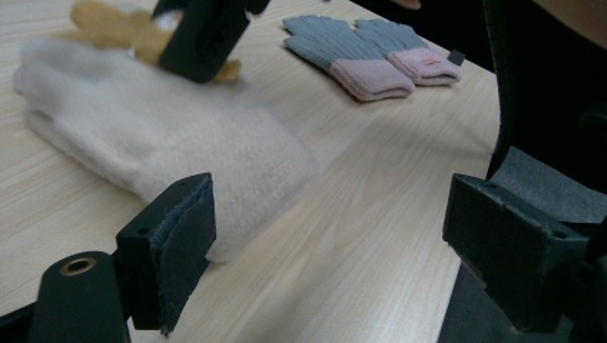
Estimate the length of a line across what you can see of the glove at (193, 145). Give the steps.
Physical size ≈ 14.7 cm
Endpoints: (50, 40), (282, 210)
Size in the image = sqrt((282 - 50)^2 + (210 - 40)^2) = 288 px
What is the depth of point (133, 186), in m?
0.137
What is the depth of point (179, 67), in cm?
13.8
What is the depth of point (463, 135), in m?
0.297
